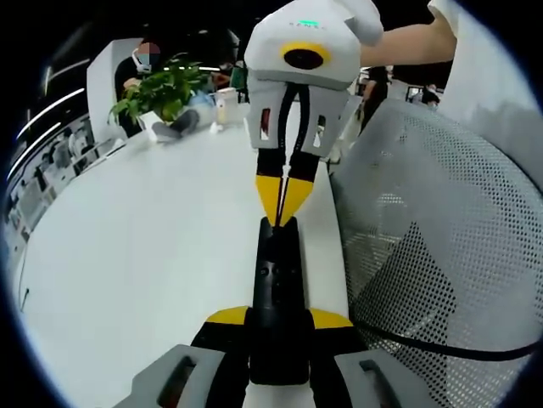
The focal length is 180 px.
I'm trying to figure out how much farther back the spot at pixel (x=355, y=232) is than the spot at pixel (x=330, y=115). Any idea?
66 mm.
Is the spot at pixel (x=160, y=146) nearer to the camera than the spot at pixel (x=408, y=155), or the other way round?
The spot at pixel (x=408, y=155).
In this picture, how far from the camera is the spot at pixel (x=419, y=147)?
133 mm.
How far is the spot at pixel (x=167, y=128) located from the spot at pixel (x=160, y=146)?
67 mm.
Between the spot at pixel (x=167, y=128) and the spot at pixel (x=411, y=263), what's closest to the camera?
The spot at pixel (x=411, y=263).
